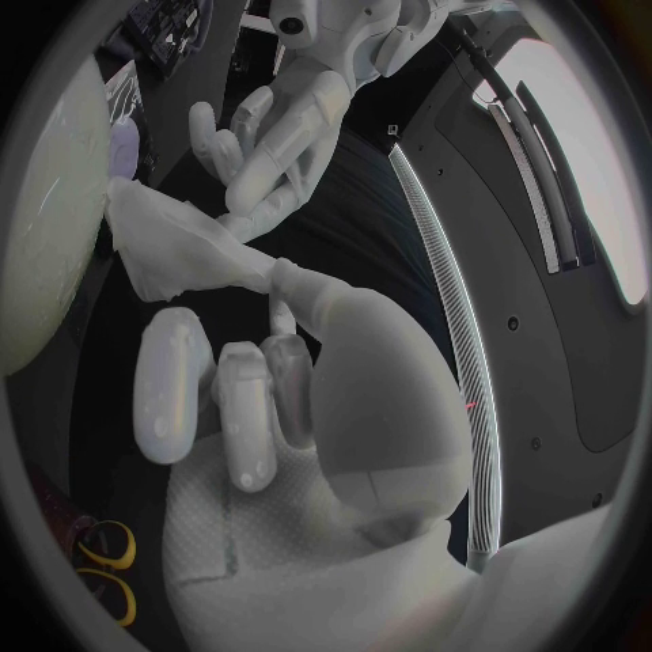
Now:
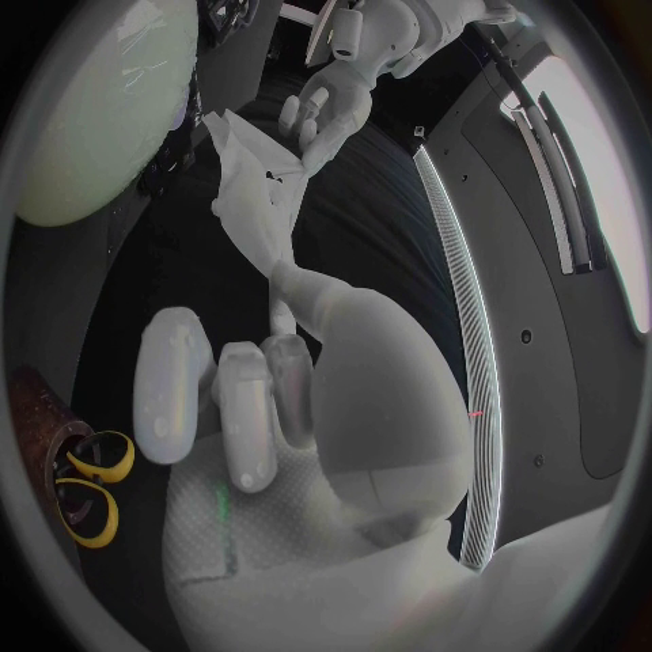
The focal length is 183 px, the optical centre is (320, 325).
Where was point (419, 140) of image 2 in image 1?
[392, 139]
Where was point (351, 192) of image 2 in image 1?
[327, 202]
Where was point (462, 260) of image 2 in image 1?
[444, 255]
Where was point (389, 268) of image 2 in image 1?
[370, 276]
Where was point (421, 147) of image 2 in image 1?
[396, 145]
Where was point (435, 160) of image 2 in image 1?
[410, 158]
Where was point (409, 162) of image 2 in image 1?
[384, 161]
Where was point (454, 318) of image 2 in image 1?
[441, 316]
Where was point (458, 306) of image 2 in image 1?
[443, 303]
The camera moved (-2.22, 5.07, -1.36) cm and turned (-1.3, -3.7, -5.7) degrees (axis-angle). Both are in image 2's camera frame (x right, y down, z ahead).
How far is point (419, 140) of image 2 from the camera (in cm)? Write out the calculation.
Same point in image 1: (392, 139)
Lens distortion: too large to triangulate
Estimated depth ≈ 171.8 cm
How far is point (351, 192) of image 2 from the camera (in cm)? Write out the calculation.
Same point in image 1: (327, 202)
Lens distortion: too large to triangulate
Estimated depth ≈ 96.7 cm
